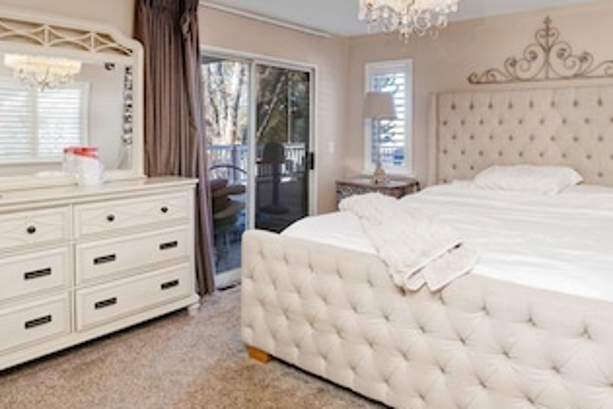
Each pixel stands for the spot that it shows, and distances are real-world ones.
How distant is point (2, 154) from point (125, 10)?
1242mm

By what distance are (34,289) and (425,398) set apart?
86.7 inches

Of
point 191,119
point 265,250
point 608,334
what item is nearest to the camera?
point 608,334

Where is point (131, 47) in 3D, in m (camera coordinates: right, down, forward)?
(-1.19, -1.16, 3.51)

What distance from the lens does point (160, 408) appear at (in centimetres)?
257

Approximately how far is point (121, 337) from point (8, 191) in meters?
1.11

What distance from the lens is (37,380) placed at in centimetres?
296

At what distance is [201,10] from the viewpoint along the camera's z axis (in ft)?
12.8

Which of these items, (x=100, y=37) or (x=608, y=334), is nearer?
(x=608, y=334)

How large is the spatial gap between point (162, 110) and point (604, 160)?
3.47 m

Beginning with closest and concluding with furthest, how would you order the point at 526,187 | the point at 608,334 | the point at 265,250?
the point at 608,334 < the point at 265,250 < the point at 526,187

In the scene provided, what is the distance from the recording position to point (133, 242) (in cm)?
334

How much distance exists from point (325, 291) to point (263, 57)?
2726mm

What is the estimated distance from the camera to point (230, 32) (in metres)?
4.08

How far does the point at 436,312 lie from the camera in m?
1.93

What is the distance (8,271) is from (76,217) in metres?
0.39

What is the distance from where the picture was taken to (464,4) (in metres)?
3.42

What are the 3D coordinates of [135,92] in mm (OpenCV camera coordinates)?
(-1164, -848, 3571)

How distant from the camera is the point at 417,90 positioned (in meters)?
4.41

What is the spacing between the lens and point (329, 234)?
252 centimetres

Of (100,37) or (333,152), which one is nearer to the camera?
(100,37)

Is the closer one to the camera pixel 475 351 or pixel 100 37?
pixel 475 351

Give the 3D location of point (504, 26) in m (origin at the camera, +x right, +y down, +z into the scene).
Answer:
(1.81, -1.62, 3.67)
